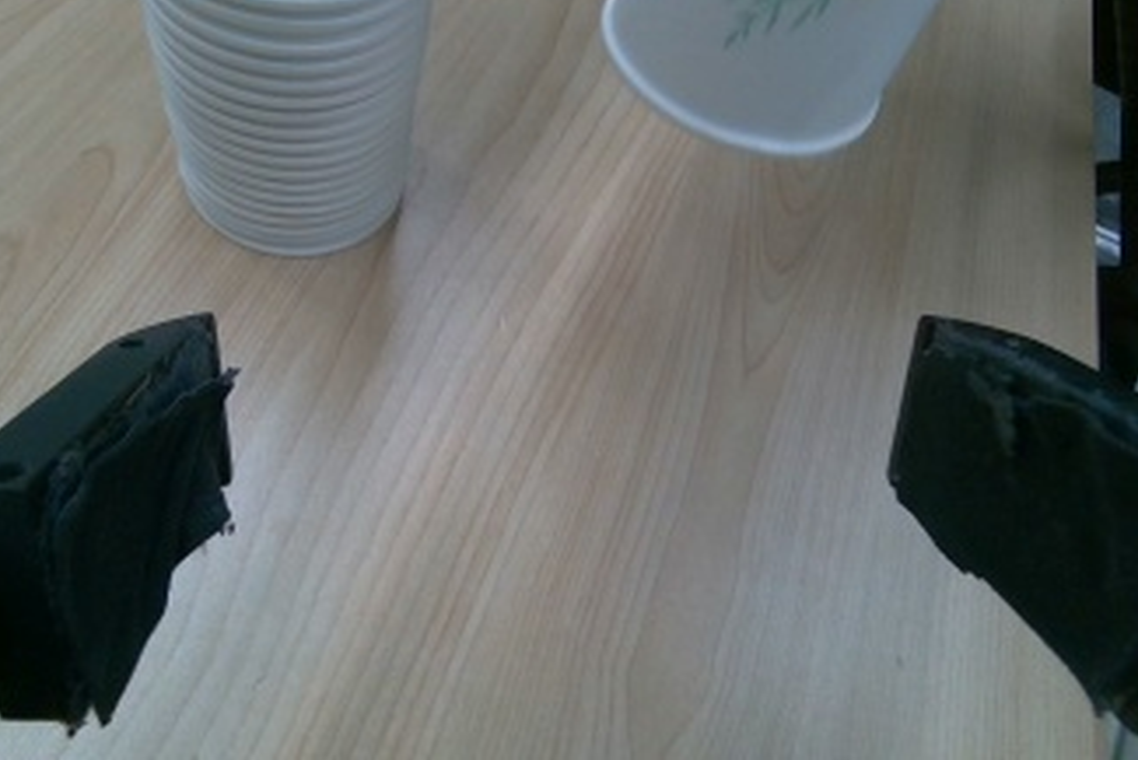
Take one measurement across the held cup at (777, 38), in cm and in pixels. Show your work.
Physical span ≈ 6.6 cm
Endpoints: (604, 38), (912, 38)
Span in pixels = 912 − 604 = 308 px
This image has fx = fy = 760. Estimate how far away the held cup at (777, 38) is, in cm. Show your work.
Distance = focal length × physical span / span in pixels = 760 × 6.6 / 308 = 16.3 cm
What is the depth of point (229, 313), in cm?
22.8
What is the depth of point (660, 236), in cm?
27.3
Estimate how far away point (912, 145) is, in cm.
32.3
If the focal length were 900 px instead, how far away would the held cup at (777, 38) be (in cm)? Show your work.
Distance = focal length × physical span / span in pixels = 900 × 6.6 / 308 = 19.3 cm
